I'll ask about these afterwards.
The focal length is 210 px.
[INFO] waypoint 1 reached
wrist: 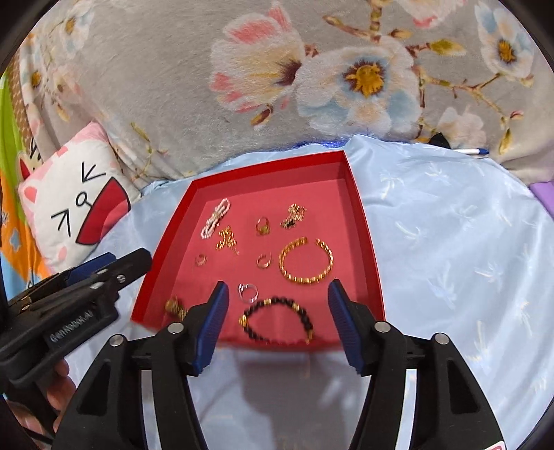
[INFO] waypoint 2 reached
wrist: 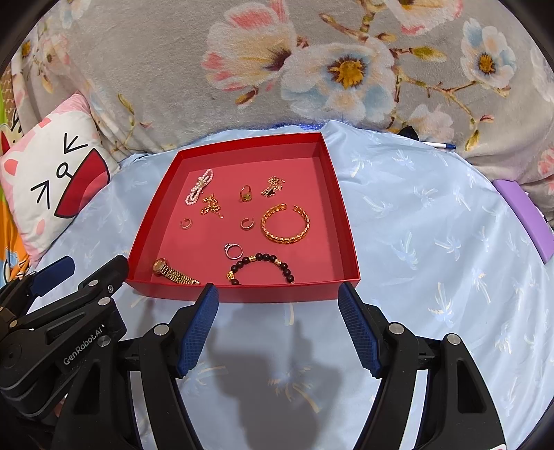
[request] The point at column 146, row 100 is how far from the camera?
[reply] ~34 cm
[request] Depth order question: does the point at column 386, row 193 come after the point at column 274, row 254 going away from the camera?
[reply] yes
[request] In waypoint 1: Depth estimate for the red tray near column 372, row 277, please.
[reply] ~17 cm
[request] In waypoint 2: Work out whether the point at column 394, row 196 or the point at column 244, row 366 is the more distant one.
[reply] the point at column 394, row 196
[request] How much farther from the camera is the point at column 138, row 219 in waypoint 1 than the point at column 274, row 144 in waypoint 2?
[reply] 6 cm
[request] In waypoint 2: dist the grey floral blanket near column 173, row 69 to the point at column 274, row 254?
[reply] ~39 cm
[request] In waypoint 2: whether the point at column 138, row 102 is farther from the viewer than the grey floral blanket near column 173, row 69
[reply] yes
